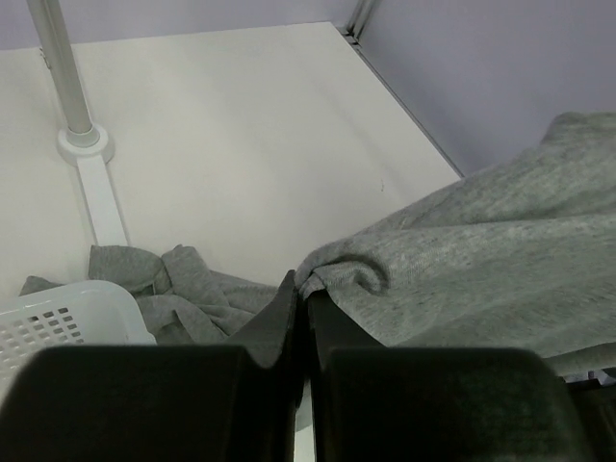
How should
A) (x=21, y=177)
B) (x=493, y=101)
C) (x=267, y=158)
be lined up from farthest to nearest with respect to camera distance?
(x=493, y=101), (x=267, y=158), (x=21, y=177)

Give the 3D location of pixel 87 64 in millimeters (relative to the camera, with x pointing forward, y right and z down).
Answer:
(542, -325, -248)

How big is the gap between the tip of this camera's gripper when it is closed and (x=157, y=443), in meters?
0.117

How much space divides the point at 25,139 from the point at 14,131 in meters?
0.017

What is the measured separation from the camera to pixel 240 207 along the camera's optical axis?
0.509 metres

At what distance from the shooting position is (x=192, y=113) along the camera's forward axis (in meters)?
0.562

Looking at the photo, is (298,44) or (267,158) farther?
(298,44)

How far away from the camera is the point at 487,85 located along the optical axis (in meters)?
0.677

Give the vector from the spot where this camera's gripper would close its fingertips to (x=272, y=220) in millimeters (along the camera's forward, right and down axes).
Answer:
(366, -48, -38)

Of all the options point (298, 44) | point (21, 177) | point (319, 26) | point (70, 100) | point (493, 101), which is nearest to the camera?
point (70, 100)

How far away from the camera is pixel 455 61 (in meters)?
0.706

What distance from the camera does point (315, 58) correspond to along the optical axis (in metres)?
0.725

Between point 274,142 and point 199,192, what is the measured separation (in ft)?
0.496

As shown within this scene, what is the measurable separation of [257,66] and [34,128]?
357 millimetres

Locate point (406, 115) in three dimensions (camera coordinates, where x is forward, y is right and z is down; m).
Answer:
(0.730, 0.190, -0.233)

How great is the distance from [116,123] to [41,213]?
0.161m

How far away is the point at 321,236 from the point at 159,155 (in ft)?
0.814

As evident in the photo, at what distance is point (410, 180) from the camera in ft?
2.108

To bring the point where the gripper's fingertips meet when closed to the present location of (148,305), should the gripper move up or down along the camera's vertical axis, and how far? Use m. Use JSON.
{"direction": "down", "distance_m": 0.049}

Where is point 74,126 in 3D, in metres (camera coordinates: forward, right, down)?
(0.428, -0.271, -0.124)

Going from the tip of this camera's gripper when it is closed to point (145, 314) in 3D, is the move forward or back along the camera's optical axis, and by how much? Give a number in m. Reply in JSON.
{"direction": "forward", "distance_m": 0.206}

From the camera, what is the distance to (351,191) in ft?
1.924

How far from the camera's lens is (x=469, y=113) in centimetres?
72.3

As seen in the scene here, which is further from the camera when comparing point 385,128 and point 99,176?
point 385,128

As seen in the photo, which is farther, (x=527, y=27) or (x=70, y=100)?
(x=527, y=27)

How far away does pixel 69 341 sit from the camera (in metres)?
0.333

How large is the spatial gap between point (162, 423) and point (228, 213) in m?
0.476
